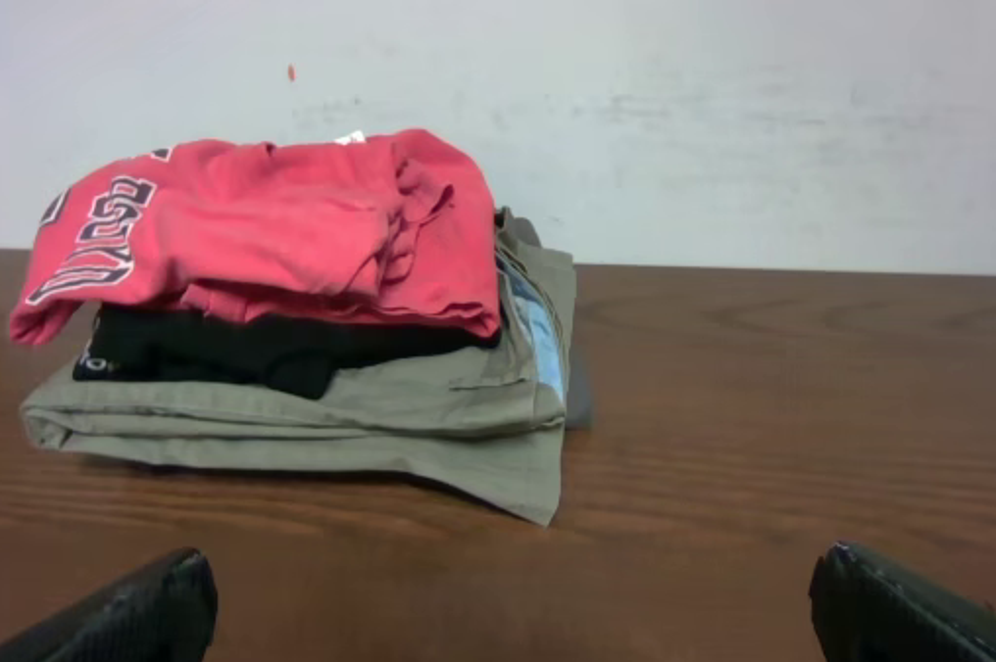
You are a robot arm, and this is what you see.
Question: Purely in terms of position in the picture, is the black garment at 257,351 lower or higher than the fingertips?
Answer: higher

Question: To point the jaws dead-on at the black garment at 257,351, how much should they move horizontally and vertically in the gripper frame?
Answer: left 135 mm, down 72 mm

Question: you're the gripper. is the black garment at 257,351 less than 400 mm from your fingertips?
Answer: yes

